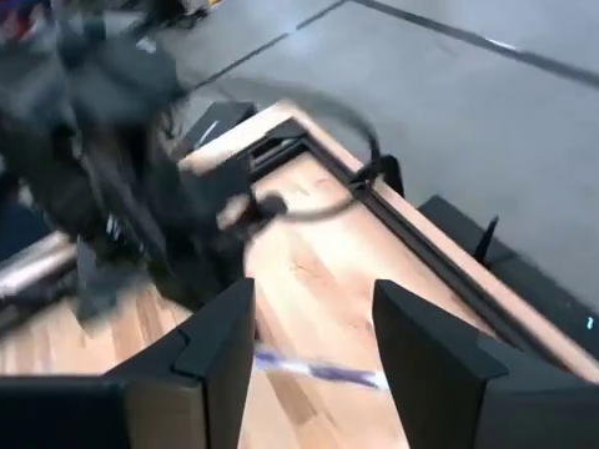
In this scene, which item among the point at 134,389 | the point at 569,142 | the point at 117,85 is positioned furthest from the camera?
the point at 569,142

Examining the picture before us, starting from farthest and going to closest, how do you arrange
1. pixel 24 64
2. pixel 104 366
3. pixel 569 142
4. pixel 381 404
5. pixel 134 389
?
pixel 569 142 → pixel 104 366 → pixel 381 404 → pixel 24 64 → pixel 134 389

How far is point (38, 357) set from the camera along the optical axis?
22.68 inches

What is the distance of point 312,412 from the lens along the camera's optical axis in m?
0.419

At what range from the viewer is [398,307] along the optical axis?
3.43 inches

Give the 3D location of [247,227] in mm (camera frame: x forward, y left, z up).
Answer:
(327, 43, -3)

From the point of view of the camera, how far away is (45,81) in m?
0.289

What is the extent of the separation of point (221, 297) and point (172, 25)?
14.501ft

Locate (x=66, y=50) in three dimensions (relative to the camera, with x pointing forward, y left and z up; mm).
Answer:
(231, 138, 103)

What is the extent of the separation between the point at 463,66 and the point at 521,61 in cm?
25.5

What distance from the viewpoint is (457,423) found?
0.218ft

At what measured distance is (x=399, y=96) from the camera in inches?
83.47

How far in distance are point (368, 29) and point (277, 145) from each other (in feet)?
7.666

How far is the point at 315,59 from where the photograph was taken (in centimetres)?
263.8

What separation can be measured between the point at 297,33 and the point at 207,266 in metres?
3.019

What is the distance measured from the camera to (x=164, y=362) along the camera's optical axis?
62 mm

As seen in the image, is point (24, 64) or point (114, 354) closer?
point (24, 64)

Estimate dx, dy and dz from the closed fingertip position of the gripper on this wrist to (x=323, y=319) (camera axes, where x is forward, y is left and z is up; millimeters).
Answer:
(371, -24, -94)

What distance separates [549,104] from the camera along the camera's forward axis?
5.826 ft

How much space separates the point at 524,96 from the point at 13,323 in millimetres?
2043

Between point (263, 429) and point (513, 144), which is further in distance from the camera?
point (513, 144)

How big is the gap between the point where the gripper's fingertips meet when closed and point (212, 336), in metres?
0.043

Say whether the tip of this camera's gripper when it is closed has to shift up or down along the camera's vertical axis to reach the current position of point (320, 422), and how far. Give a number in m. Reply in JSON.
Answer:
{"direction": "down", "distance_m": 0.182}

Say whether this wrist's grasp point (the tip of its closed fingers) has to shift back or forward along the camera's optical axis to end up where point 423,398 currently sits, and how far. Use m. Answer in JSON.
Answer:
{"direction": "back", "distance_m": 0.032}

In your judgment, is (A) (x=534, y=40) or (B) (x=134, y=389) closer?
(B) (x=134, y=389)

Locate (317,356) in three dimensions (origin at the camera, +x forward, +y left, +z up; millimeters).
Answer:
(455, -20, -148)

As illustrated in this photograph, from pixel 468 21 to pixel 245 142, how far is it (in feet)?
7.236
